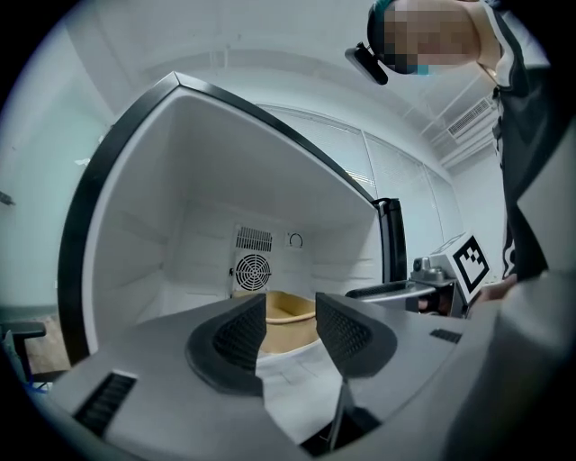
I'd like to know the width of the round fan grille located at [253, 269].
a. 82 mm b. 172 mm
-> a.
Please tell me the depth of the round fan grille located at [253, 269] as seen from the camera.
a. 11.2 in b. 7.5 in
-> a.
